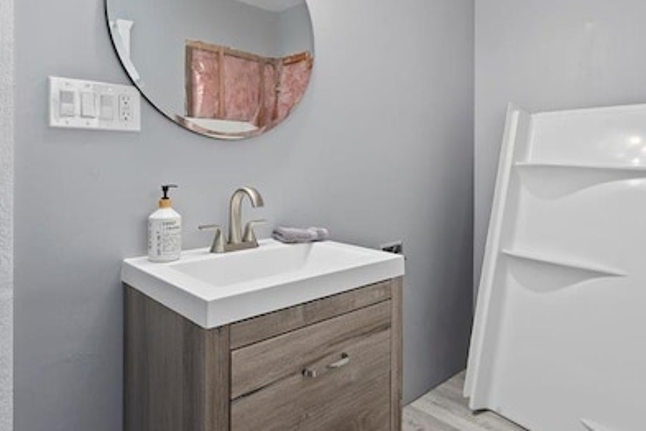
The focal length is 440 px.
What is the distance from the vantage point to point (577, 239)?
71.5 inches

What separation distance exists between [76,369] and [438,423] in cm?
153

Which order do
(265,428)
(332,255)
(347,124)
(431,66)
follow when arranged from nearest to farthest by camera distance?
(265,428) < (332,255) < (347,124) < (431,66)

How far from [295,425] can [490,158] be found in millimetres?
1880

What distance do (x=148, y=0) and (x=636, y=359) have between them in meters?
2.09

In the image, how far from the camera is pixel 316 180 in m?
1.76

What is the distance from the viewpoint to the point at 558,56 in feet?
7.05

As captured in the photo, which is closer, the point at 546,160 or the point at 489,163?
the point at 546,160

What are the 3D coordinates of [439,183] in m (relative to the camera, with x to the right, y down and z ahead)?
(0.64, -0.18, 2.32)

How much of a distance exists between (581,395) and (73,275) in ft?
6.15

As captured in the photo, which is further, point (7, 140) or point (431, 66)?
point (431, 66)

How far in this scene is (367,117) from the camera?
191 centimetres

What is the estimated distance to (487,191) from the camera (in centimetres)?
250

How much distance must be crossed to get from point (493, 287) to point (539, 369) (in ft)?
1.23

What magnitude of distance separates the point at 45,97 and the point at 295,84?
2.60 ft

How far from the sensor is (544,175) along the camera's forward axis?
1.94m

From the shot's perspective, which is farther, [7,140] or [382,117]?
[382,117]

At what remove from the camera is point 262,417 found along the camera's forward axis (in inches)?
41.8

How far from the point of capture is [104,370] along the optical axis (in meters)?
1.32

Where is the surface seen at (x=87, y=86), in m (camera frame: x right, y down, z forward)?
(-0.63, -0.35, 1.18)

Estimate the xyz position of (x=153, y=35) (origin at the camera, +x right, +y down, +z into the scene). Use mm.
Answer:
(-499, -541, 1275)

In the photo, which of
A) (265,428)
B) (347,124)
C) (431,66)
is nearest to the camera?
(265,428)

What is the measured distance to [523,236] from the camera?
78.7 inches
